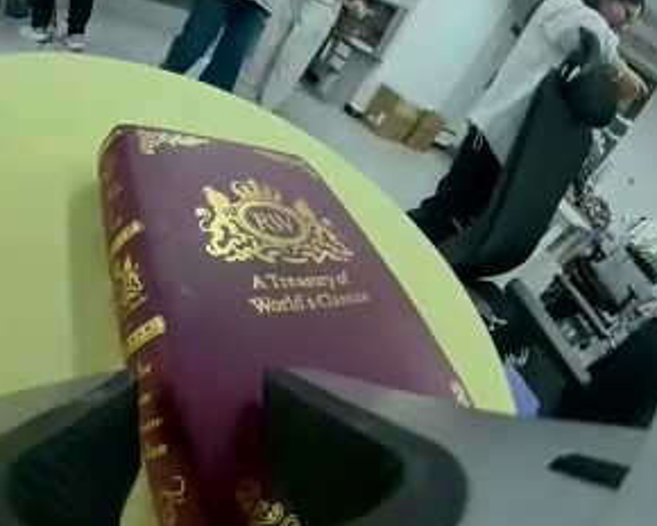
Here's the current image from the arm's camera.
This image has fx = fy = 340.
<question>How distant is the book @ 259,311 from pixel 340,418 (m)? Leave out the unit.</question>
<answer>0.075</answer>
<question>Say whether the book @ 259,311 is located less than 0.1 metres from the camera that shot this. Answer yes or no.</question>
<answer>No.</answer>
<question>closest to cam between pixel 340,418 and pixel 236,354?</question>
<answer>pixel 340,418</answer>
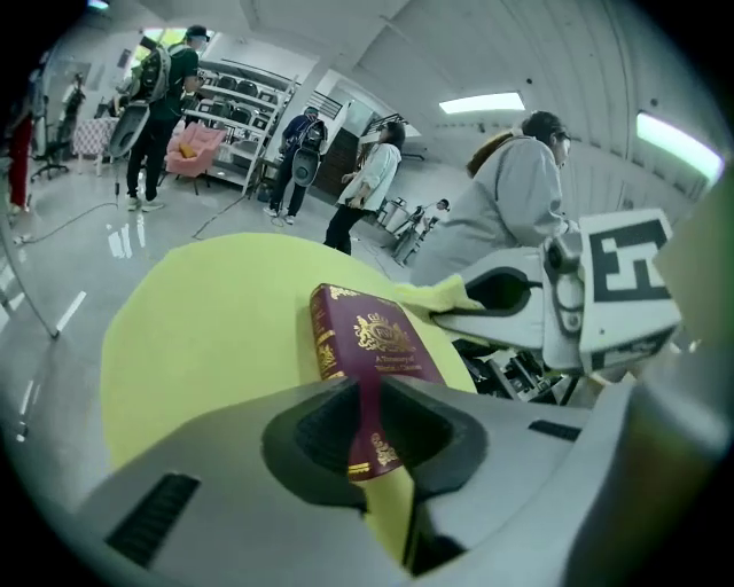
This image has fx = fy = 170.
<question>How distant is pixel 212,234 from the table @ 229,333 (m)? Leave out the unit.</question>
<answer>1.755</answer>
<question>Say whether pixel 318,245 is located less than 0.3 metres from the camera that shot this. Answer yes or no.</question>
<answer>No.</answer>
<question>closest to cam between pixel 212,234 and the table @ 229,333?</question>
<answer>table @ 229,333</answer>
